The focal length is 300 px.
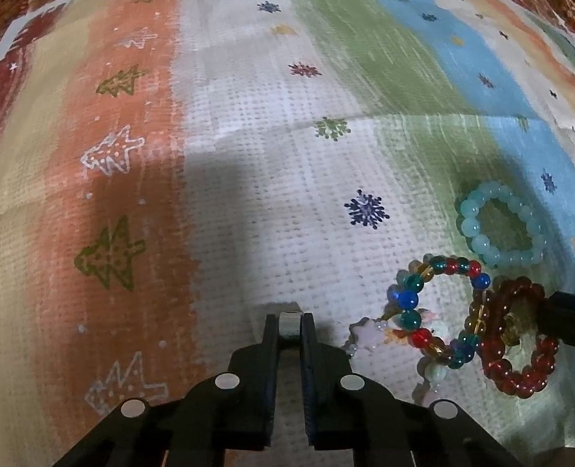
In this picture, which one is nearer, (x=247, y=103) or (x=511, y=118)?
(x=247, y=103)

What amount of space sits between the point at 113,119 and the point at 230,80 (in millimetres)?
82

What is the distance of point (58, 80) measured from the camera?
183 mm

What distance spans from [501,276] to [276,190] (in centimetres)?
13.9

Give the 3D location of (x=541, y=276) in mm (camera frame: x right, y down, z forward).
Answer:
(170, 25, 148)

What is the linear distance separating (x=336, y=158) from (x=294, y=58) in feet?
0.318

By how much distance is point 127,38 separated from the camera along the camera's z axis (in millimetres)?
204

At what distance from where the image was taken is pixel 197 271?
0.133 metres

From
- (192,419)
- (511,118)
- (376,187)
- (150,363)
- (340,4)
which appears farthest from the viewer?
(340,4)

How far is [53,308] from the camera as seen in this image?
117 mm

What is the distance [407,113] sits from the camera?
184 mm

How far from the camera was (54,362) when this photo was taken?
10.6cm

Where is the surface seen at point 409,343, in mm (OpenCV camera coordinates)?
(57, 51, 126)

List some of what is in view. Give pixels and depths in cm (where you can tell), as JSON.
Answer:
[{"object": "small silver ring", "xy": [290, 324]}, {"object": "star bead", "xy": [369, 338], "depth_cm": 12.6}]

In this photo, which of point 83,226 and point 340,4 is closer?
point 83,226

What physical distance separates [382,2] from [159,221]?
335mm

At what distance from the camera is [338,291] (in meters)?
0.134

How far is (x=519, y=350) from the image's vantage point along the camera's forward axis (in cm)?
12.9
